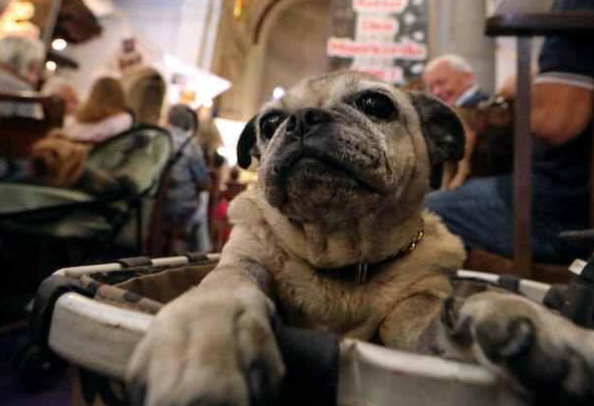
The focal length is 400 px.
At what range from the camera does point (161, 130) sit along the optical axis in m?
2.91

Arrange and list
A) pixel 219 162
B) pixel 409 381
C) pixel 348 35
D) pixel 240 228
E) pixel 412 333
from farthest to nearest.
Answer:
pixel 348 35 → pixel 219 162 → pixel 240 228 → pixel 412 333 → pixel 409 381

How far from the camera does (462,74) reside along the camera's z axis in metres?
3.27

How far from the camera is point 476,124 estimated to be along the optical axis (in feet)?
7.38

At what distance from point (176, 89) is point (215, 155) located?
292cm

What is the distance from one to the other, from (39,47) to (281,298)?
3715 millimetres

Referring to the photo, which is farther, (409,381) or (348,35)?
(348,35)

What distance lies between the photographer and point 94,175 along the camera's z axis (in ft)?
9.34

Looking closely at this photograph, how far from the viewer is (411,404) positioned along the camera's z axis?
391mm

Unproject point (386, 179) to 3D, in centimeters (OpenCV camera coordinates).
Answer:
(23, -6, 101)

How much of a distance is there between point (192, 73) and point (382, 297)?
6.93 m

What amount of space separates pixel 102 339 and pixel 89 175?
273cm

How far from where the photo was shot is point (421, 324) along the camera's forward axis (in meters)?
0.96

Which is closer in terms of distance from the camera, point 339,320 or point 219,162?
point 339,320

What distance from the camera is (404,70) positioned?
17.6 feet

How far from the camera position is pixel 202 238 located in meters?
5.59

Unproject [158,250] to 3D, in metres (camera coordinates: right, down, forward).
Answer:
(-1.32, 0.44, 3.85)

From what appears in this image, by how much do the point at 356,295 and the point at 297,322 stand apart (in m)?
0.17

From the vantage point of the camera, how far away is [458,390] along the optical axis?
38 centimetres

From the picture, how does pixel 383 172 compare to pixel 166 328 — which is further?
pixel 383 172

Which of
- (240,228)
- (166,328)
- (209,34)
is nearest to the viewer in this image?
(166,328)

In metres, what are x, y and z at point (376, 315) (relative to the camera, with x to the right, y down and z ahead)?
(0.20, 0.29, 1.05)

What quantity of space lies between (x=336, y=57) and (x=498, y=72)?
7.63 feet
